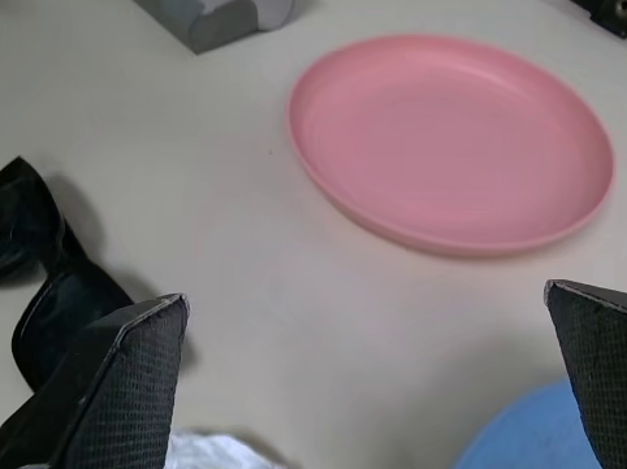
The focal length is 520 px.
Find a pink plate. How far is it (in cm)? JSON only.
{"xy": [450, 146], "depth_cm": 32.0}
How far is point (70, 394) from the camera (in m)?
0.062
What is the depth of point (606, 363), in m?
0.082
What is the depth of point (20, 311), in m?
0.229
